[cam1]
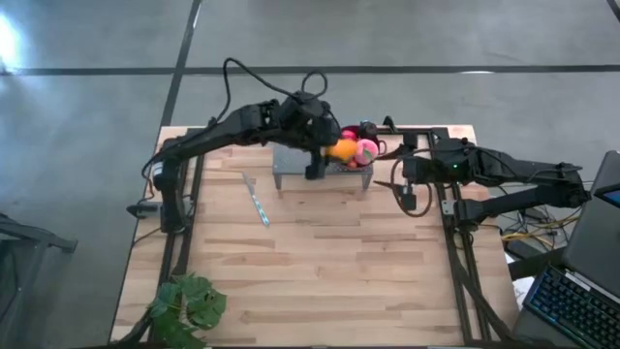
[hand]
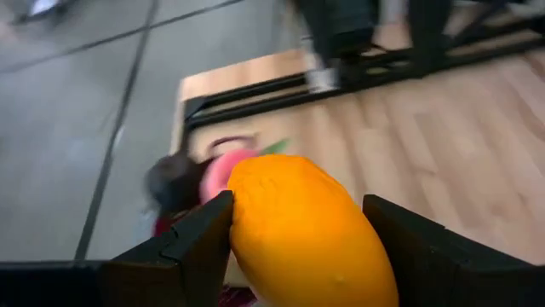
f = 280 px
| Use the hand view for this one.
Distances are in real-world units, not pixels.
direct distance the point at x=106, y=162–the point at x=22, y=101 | 1.43 m |
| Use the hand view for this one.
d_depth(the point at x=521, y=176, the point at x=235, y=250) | 0.31 m |
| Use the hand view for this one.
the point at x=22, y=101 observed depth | 2.48 m |
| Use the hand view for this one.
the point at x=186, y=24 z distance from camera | 2.48 m |
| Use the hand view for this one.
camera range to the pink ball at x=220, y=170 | 0.24 m |
